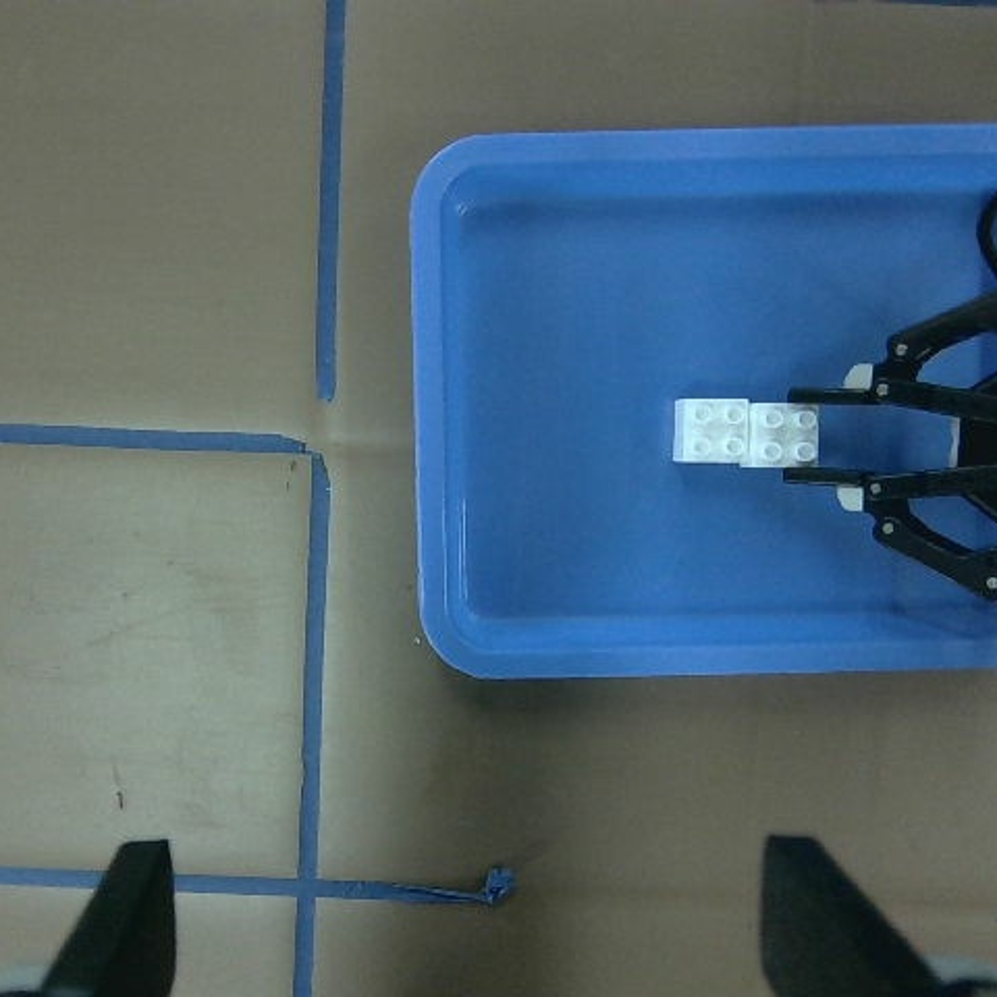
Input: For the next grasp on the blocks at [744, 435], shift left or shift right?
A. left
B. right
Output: B.
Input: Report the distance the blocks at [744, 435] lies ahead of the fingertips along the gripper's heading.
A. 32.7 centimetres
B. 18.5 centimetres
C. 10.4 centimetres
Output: A.
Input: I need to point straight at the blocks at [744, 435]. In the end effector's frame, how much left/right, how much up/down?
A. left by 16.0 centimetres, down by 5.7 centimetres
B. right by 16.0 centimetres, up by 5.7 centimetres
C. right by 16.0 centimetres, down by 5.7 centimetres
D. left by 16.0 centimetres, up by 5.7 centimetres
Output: B.
